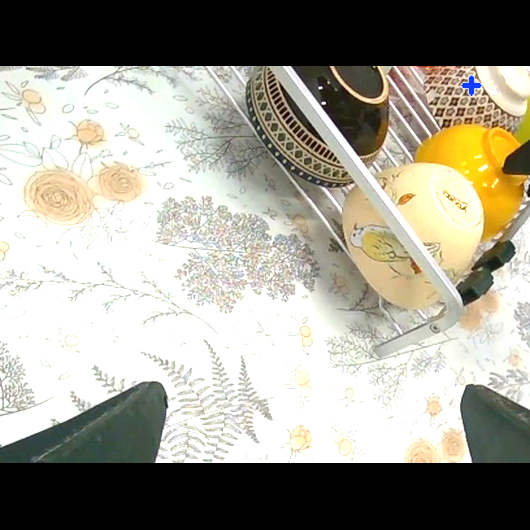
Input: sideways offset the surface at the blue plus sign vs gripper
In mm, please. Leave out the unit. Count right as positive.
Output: 142
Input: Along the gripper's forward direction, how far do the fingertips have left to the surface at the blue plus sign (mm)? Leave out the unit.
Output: 401
